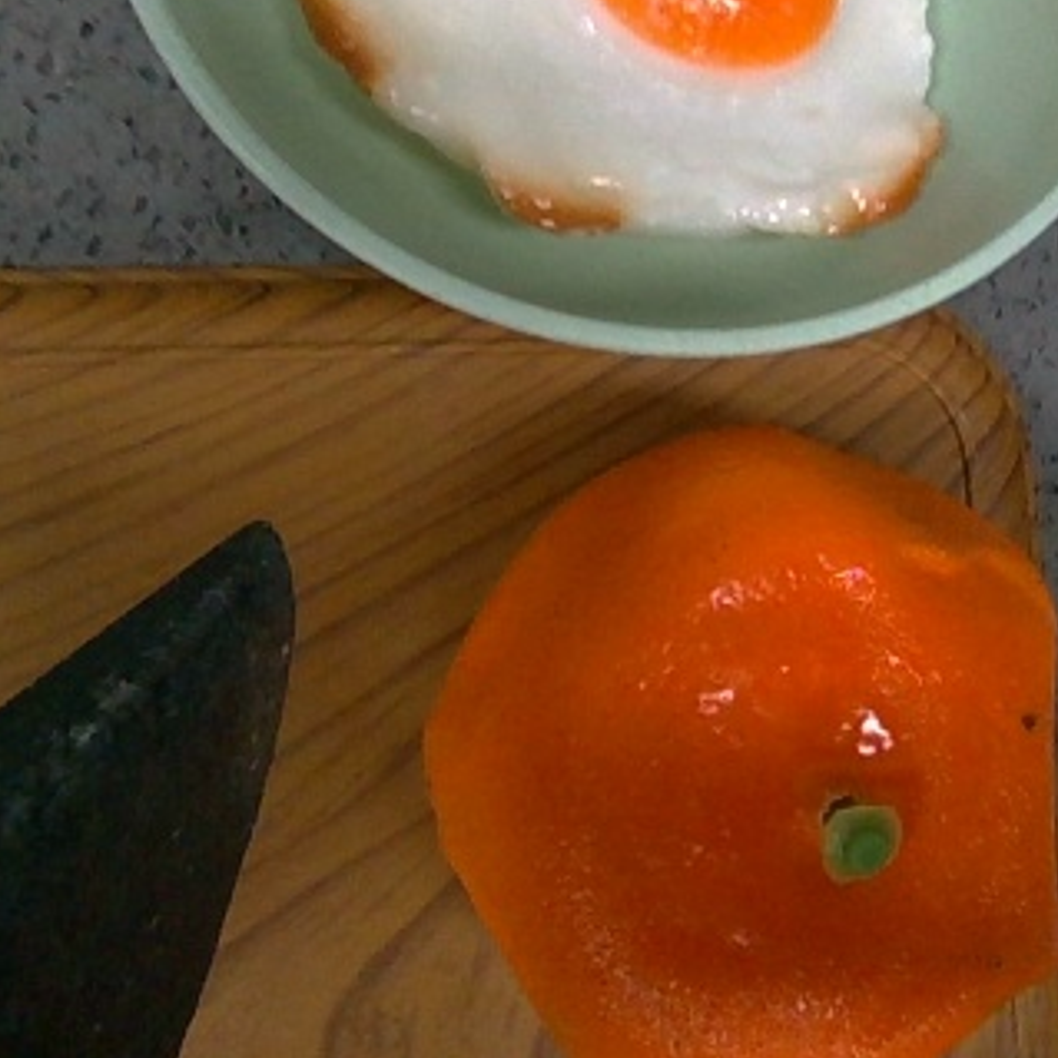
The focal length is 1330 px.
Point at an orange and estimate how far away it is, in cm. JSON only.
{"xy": [767, 771], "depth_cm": 12.5}
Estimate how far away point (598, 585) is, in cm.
13.5
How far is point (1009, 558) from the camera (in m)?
0.144
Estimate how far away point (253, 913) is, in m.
0.165
